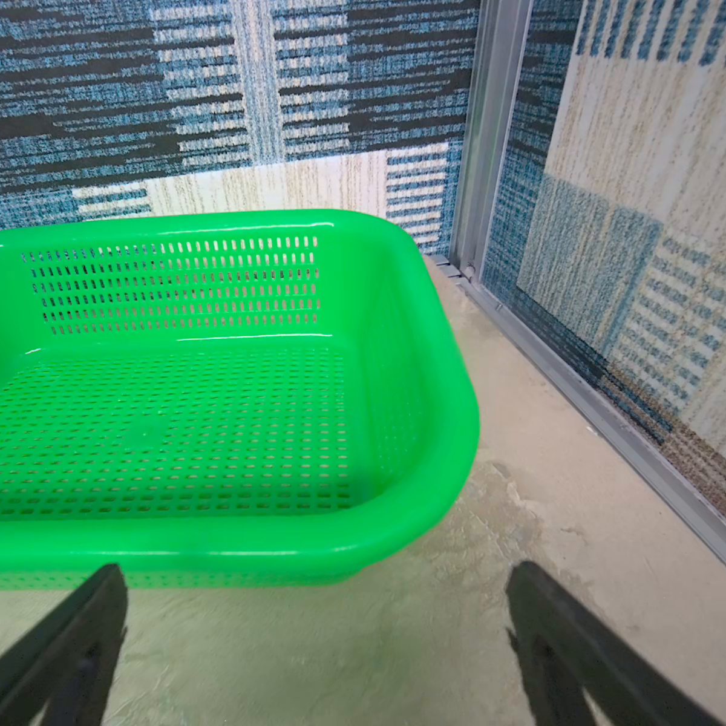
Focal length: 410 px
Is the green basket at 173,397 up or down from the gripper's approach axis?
down
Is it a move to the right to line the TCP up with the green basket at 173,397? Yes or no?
no
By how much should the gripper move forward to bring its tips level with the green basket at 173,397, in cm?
20.9
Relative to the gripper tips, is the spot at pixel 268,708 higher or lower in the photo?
lower
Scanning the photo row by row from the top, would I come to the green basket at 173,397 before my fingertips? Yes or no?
yes
